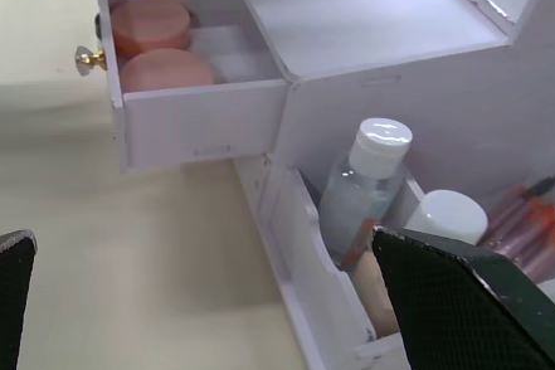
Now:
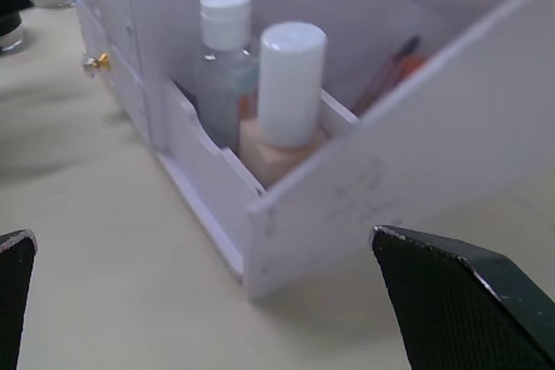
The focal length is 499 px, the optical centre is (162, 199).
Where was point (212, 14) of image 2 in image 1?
[367, 144]
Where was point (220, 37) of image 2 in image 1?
[368, 165]
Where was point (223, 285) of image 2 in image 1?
out of view
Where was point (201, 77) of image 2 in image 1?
[334, 189]
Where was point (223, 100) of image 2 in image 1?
[349, 217]
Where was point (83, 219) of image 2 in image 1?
[176, 273]
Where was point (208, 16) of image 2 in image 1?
[362, 145]
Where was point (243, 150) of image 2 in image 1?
[360, 281]
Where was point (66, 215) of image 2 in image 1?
[160, 264]
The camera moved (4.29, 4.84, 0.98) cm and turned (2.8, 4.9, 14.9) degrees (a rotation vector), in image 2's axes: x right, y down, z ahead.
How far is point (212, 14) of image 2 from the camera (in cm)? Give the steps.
Match in image 1: (367, 144)
Lens distortion: small
Without the rotation = (367, 144) rotated by (-2.8, -4.9, -14.9) degrees = (301, 126)
Disparity in y = 126 - 14 = 112 px
Pixels from centre = 126 - 199 = -73 px
Depth = (focal length · move down - pixels from centre · move ahead) / disparity = (499 · 4.84 - (-73) · 0.98) / 112 = (2415.16 - (-71.54)) / 112 = 2486.7 / 112 = 22.2 cm
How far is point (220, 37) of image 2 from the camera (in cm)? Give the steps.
Match in image 1: (368, 165)
Lens distortion: small
Without the rotation = (368, 165) rotated by (-2.8, -4.9, -14.9) degrees = (307, 145)
Disparity in y = 145 - 37 = 108 px
Pixels from centre = 145 - 199 = -54 px
Depth = (focal length · move down - pixels from centre · move ahead) / disparity = (499 · 4.84 - (-54) · 0.98) / 108 = (2415.16 - (-52.92)) / 108 = 2468.08 / 108 = 22.9 cm
